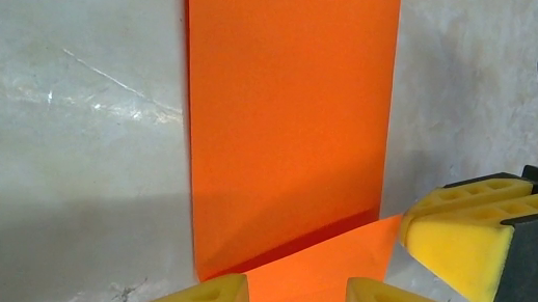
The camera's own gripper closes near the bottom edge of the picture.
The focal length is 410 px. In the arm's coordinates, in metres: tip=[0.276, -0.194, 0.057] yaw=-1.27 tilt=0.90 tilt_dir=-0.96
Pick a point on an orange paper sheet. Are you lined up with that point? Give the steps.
Orange paper sheet: at (293, 22)
Spot straight below the gripper: (185, 243)
Error right in the image ~ 0.045 m
Error up in the image ~ 0.065 m
Image right, in the arm's axes = (cos(yaw), sin(yaw)) = (cos(-1.27), sin(-1.27)) = (0.296, -0.955)
Image up, in the arm's axes = (-sin(yaw), cos(yaw)) = (0.955, 0.296)
Move = error right * image right + error up * image up = 0.045 * (0.296, -0.955) + 0.065 * (0.955, 0.296) = (0.075, -0.024) m
Target = tip + move = (0.276, -0.194) + (0.075, -0.024) = (0.351, -0.218) m
Length of the move = sqrt(0.075**2 + (-0.024)**2) = 0.079 m
Lined up (within 0.02 m)? 0.079 >= 0.02, so no
